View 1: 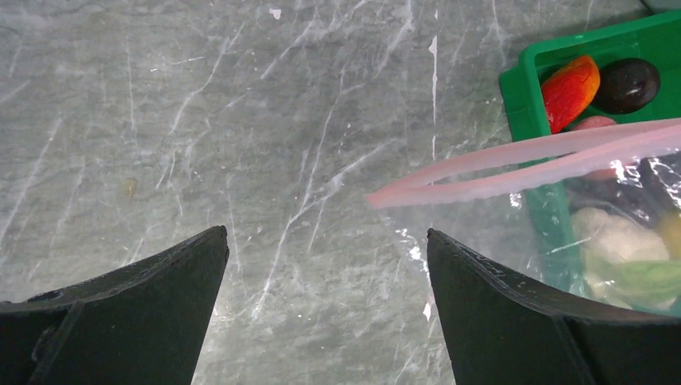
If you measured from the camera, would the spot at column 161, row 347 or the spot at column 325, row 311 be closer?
That would be the spot at column 161, row 347.
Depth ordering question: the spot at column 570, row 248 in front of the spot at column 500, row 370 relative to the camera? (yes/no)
no
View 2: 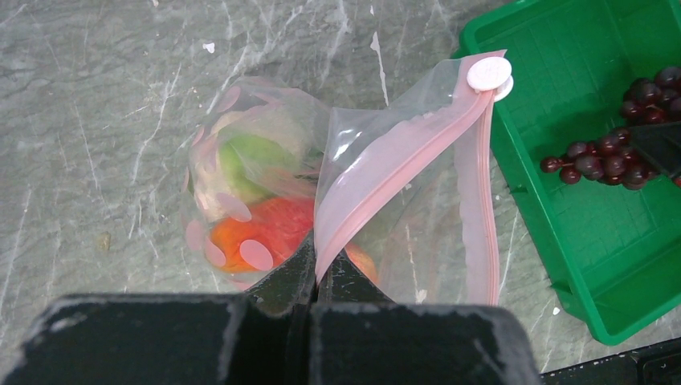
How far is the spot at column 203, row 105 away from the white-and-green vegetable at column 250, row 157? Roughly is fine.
Around 142mm.
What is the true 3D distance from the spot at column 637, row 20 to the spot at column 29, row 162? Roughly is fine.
I'd say 682mm.
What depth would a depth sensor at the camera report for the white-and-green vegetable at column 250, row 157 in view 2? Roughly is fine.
Close to 257mm.
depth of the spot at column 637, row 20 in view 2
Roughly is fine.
Around 404mm.
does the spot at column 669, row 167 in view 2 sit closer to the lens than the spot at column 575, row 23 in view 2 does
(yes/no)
yes
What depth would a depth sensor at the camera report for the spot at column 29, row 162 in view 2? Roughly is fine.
Depth: 336mm.
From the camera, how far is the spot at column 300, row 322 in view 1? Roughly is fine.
367mm from the camera.
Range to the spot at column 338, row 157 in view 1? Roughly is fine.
It's 371mm away.
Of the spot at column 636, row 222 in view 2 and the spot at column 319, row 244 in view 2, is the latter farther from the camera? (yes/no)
no
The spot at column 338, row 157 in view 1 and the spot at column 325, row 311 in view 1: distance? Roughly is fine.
They're about 166mm apart.
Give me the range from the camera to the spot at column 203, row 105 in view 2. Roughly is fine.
About 359mm from the camera.
